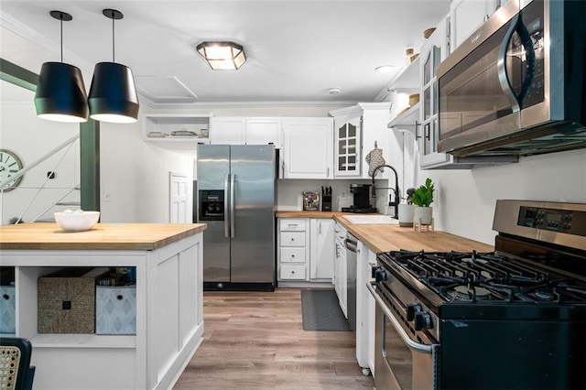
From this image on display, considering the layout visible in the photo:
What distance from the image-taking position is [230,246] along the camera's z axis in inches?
159

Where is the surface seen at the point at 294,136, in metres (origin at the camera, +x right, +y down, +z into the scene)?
(0.02, -0.79, 4.49)

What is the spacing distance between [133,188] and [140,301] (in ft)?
9.69

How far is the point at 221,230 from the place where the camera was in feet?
13.3

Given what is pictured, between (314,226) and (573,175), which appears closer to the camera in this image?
(573,175)

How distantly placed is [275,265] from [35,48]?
323cm

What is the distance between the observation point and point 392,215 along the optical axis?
3.81 meters

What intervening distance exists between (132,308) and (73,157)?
301 cm

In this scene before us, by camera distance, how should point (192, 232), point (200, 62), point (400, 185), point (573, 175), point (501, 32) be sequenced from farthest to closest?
point (400, 185), point (200, 62), point (192, 232), point (573, 175), point (501, 32)

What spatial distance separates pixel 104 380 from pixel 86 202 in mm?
2245

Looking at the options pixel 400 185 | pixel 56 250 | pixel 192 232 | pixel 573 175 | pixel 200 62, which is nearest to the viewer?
pixel 573 175

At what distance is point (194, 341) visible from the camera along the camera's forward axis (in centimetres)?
249

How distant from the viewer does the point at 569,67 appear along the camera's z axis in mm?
823

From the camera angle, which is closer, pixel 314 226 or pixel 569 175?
pixel 569 175

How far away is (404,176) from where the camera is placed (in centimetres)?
372

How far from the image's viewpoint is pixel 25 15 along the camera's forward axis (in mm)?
2453

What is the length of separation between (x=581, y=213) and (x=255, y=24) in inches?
93.1

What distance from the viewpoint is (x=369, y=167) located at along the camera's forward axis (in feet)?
13.8

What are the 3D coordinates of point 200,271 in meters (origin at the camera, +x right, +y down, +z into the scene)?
(-0.74, 0.61, 2.65)

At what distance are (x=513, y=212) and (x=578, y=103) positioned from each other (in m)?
0.73

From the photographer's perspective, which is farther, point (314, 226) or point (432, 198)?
point (314, 226)

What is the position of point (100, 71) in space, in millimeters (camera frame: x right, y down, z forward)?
(-1239, -792, 2123)

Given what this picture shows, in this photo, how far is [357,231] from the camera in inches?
94.5
